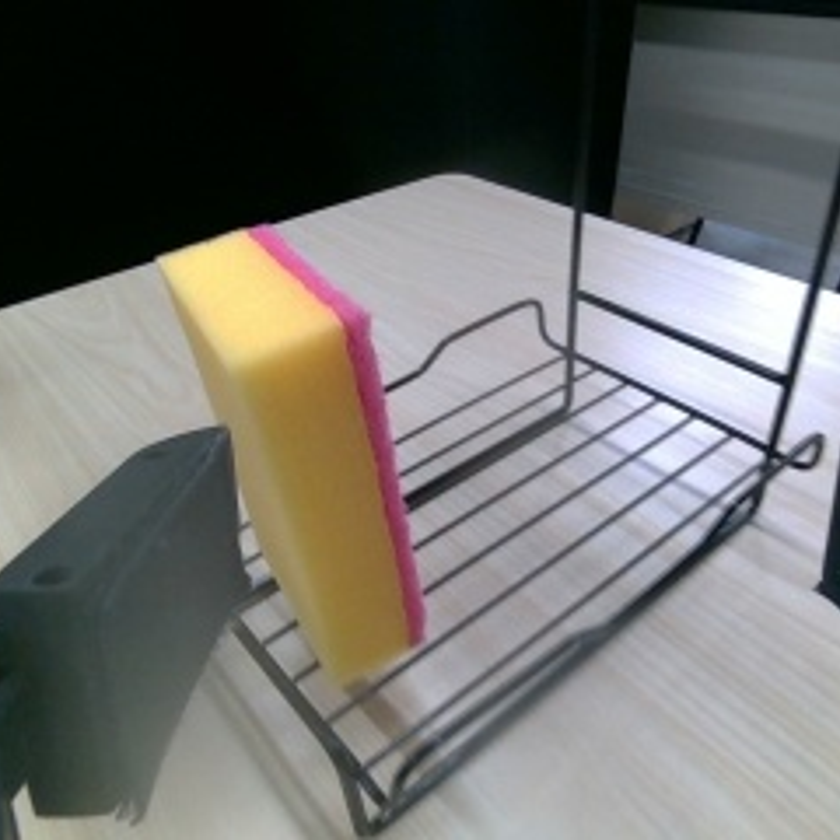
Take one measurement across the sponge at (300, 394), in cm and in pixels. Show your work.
True span ≈ 12.3 cm
Opposite edges: (242, 231), (394, 656)
Apparent span = √((394 − 242)² + (656 − 231)²) = 451 px
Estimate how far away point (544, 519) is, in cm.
31.3
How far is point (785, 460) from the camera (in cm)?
28.8
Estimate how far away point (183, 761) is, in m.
0.234
